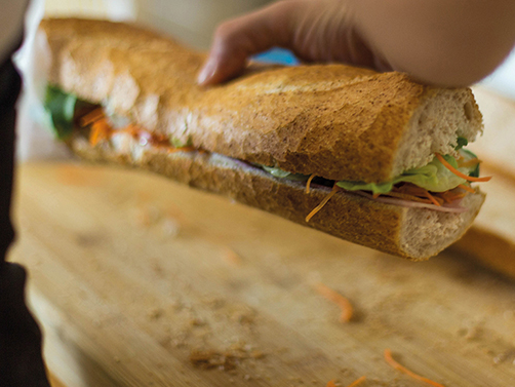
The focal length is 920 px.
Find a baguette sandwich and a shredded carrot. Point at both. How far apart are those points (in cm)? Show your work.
Baguette sandwich: pixel (275, 136), depth ≈ 45.7 cm
Shredded carrot: pixel (408, 371), depth ≈ 50.1 cm
Gap in the image plane ≈ 14.4 cm
Depth gap = 50.1 - 45.7 = 4.4 cm
Straight-line distance = √(gap in the image plane² + depth gap²) = √(14.4² + 4.4²) = 15.1 cm
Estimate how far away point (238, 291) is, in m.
0.569
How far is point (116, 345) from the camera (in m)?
0.517
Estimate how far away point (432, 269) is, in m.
0.590
